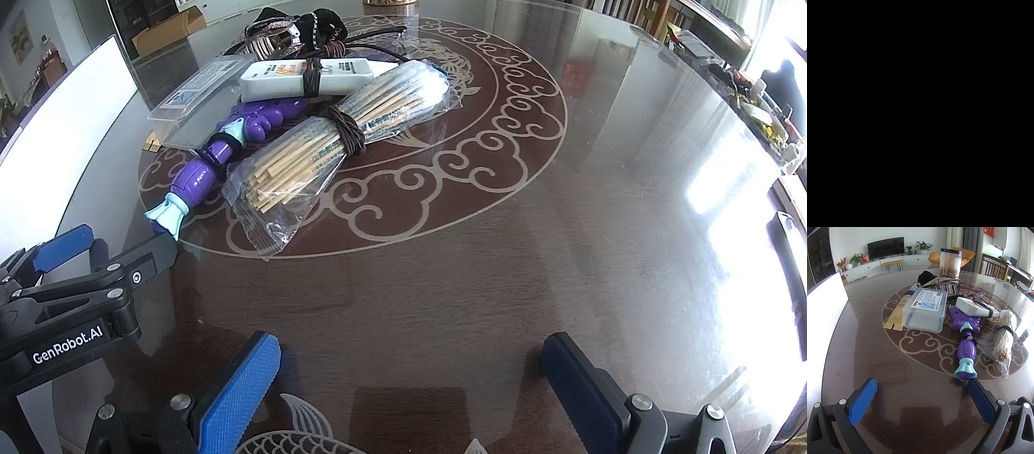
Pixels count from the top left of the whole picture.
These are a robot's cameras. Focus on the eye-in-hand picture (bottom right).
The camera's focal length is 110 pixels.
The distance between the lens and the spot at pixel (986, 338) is 6.0 inches.
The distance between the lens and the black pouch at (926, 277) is 9.1 inches.
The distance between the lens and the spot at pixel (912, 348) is 5.6 inches.
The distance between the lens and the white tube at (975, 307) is 5.5 inches.
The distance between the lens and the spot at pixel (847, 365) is 5.0 inches.
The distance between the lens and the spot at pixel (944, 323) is 6.9 inches.
